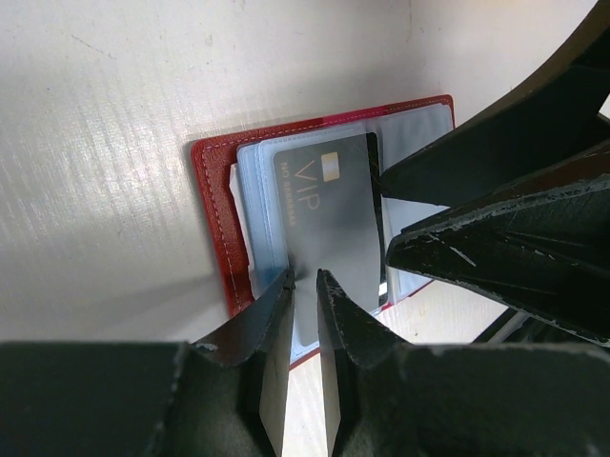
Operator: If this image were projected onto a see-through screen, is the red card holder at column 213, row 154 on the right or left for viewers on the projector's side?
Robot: left
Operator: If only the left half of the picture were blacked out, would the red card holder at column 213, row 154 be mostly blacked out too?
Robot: yes
